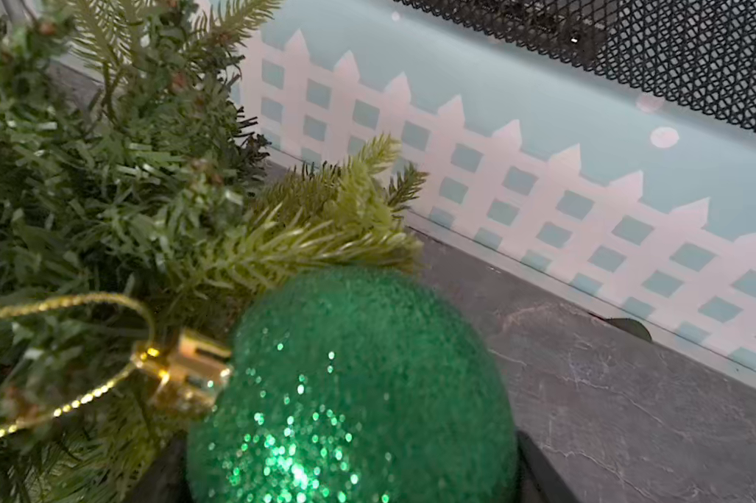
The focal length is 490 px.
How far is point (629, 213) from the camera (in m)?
0.502
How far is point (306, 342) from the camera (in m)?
0.078
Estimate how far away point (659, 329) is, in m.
0.579
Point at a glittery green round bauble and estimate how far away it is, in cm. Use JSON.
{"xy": [353, 451], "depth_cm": 7.1}
